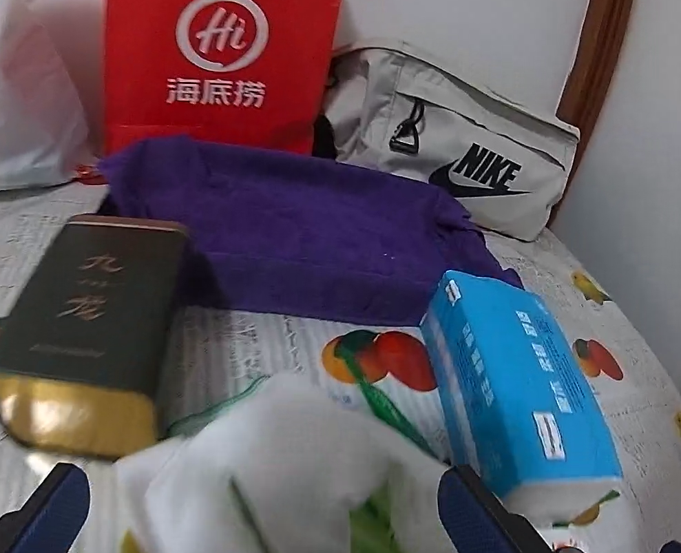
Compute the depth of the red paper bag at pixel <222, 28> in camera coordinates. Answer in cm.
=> 34.8 cm.
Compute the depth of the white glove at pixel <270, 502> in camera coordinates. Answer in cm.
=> 10.6 cm.
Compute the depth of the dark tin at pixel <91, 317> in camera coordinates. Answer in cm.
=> 15.3 cm.
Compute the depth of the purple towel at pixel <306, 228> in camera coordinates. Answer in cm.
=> 37.4 cm.
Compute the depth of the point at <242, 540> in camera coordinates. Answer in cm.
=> 9.8 cm.
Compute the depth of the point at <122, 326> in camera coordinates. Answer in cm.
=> 15.4 cm.
